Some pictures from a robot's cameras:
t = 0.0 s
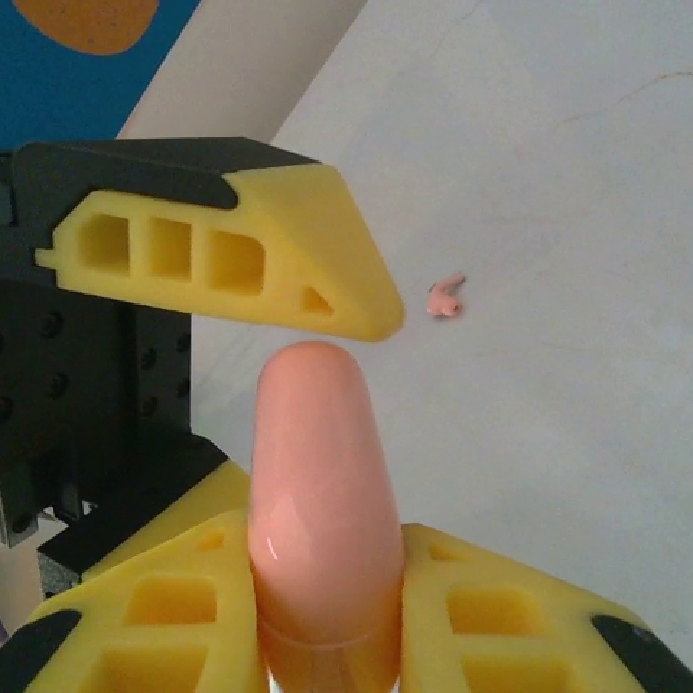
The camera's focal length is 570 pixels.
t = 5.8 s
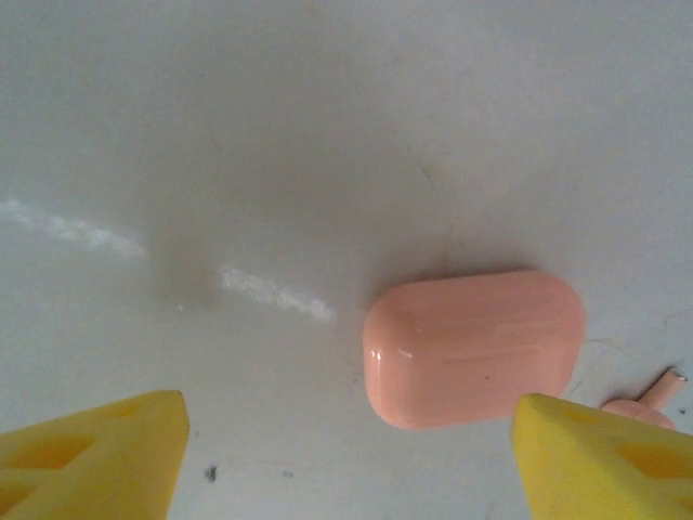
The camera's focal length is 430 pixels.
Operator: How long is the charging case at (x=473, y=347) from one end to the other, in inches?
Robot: 2.4 inches.
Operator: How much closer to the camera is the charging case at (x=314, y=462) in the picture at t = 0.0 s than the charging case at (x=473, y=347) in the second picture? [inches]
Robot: 1.3 inches.
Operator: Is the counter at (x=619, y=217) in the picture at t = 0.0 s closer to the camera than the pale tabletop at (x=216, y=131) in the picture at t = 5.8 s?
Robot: No.
